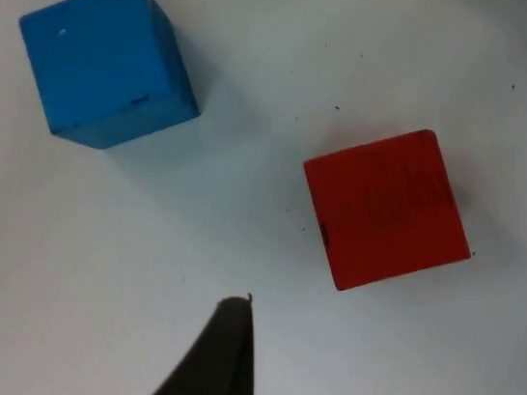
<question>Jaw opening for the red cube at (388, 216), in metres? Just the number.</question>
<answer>0.048</answer>
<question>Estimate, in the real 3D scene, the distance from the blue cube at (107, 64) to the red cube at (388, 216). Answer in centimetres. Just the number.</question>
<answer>12.0</answer>
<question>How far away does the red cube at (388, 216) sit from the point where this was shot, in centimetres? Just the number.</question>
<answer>21.1</answer>
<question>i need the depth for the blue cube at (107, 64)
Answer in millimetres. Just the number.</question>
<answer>225</answer>
